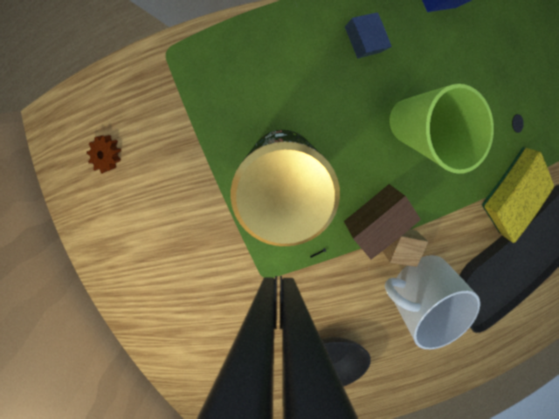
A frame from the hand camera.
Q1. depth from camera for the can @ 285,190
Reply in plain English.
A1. Around 157 millimetres.

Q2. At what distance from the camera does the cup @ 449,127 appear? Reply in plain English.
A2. 219 millimetres.

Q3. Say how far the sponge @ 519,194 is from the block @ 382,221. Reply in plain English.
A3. Around 201 millimetres.

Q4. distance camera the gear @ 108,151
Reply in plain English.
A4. Close to 252 millimetres.

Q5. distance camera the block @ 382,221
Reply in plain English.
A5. Somewhere near 248 millimetres.

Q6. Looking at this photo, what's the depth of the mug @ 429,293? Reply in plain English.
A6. The depth is 259 millimetres.

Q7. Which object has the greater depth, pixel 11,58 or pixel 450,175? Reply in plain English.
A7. Pixel 11,58 is the more distant one.

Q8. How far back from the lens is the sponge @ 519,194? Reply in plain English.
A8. Estimated at 246 millimetres.

